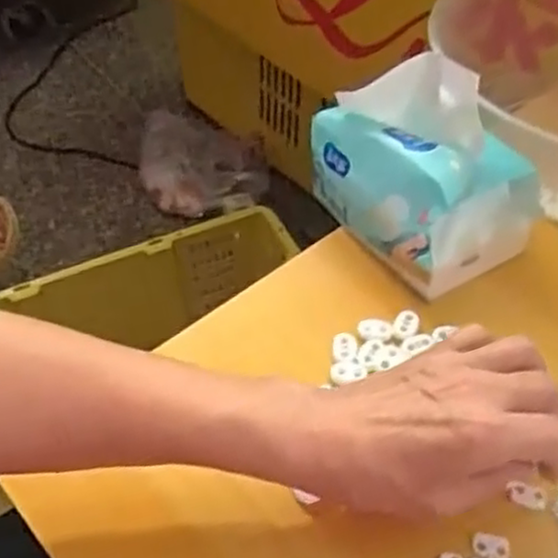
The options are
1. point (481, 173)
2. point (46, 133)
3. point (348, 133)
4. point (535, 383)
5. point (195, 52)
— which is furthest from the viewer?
point (195, 52)

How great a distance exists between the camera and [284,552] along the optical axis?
373 mm

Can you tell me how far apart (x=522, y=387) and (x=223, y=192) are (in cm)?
91.2

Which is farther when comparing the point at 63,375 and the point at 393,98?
the point at 393,98

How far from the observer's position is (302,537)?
0.376 metres

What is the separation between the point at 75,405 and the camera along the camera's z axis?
1.051ft

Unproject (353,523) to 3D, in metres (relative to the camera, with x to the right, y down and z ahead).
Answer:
(0.040, 0.130, 0.379)

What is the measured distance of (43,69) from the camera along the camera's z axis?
58.81 inches

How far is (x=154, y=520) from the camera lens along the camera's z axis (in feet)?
1.279

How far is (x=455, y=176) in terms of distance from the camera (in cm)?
44.4

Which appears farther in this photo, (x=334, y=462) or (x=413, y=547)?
(x=413, y=547)

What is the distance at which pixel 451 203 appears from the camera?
438 mm

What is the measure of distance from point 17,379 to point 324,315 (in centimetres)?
21.5

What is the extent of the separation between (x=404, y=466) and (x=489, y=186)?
19.8 centimetres

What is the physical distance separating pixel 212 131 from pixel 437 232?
2.996ft

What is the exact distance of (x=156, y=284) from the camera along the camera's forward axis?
911mm

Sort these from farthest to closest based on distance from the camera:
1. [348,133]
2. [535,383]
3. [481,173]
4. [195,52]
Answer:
[195,52]
[348,133]
[481,173]
[535,383]

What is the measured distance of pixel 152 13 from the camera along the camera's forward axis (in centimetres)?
151.2

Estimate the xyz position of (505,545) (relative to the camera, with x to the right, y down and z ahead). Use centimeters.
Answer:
(11.9, 14.0, 37.3)

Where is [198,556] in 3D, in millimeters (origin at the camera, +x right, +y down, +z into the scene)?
(-42, 145, 376)

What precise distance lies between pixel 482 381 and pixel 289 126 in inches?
36.83

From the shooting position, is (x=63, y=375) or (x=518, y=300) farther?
(x=518, y=300)

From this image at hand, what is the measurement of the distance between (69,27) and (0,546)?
48.18 inches
